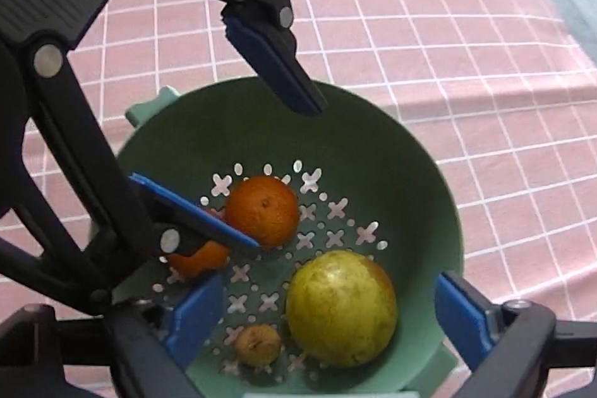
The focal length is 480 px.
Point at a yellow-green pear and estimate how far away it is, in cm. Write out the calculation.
Location: (340, 307)
Endpoints: (287, 323), (396, 294)
Span in pixels = √((396 - 287)² + (323 - 294)²) = 113 px
True span ≈ 6.3 cm
Distance = focal length · true span / span in pixels = 480 · 6.3 / 113 = 26.8 cm
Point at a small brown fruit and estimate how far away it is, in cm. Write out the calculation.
Location: (258, 345)
Endpoints: (236, 336), (279, 355)
Span in pixels = √((279 - 236)² + (355 - 336)²) = 47 px
True span ≈ 2.8 cm
Distance = focal length · true span / span in pixels = 480 · 2.8 / 47 = 28.6 cm
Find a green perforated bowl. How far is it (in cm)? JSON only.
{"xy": [400, 171], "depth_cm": 29.2}
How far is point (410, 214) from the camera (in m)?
0.293
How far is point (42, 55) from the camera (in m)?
0.086
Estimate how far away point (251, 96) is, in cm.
28.4
